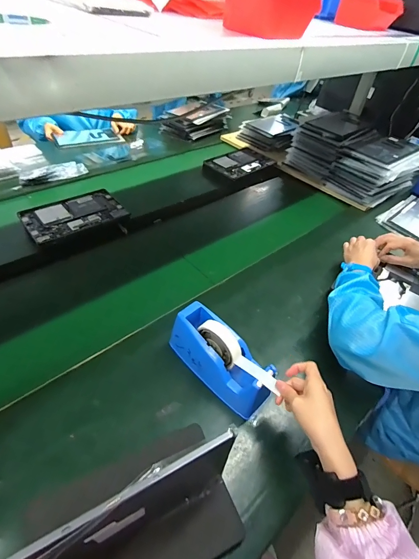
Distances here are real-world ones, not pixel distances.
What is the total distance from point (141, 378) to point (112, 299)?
21.0cm

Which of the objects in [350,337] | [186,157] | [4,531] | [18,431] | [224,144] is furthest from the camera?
[224,144]

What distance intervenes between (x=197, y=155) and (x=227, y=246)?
0.632m

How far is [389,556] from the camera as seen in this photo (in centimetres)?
32.0

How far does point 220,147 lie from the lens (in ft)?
4.510

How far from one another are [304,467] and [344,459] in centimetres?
7.7

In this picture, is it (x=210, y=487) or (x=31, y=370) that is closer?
(x=210, y=487)

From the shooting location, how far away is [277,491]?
464 mm

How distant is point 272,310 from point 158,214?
0.456 m

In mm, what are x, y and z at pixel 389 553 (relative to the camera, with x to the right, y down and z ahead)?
(186, 283, 320)

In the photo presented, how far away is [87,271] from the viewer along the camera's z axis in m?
0.877

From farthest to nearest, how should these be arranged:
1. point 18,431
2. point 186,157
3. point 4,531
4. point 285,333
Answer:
1. point 186,157
2. point 285,333
3. point 18,431
4. point 4,531

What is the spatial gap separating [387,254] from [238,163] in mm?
657

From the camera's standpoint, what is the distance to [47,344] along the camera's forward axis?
59.3 centimetres

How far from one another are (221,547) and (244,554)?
0.033m

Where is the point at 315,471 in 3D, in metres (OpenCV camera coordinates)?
(0.140, 0.253, 0.408)

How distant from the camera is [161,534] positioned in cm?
40.1

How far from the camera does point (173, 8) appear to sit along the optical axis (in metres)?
0.643

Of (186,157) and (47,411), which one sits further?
(186,157)

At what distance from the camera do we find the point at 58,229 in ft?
2.636

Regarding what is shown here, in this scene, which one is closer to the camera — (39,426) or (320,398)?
(320,398)

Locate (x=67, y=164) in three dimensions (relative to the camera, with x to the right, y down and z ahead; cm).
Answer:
(-48.1, -39.0, 105.2)

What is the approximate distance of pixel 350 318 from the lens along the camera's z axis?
561mm
